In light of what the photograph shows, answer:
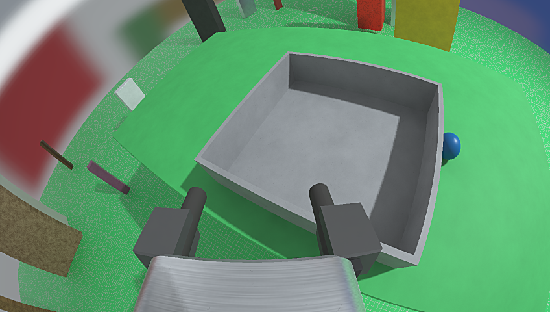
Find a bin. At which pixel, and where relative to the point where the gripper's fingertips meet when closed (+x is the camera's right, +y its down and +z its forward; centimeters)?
[337, 146], offset (11.0, -3.8, 18.2)

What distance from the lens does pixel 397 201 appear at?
0.236 m

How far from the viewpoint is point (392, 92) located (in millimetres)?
311

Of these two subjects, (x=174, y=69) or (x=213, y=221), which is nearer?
(x=174, y=69)

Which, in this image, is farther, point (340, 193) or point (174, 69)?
point (174, 69)

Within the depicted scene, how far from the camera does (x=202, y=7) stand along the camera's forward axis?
1.843 meters

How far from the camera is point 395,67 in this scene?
384 mm

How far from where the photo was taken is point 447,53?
376mm

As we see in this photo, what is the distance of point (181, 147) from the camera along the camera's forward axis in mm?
406

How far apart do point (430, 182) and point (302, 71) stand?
321mm

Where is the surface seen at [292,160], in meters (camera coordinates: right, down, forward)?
(0.027, 0.008, 0.316)

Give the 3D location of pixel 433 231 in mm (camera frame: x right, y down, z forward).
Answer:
(213, 101, 201)

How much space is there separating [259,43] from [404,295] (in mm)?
715

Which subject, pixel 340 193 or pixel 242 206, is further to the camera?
pixel 242 206

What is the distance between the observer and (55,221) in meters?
0.911

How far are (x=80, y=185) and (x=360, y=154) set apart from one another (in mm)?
2729

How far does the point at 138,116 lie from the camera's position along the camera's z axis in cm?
55.6

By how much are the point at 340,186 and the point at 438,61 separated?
1.482 ft

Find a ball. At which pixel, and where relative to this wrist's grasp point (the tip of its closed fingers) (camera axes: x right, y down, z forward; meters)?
(451,146), offset (0.268, -0.037, 0.091)
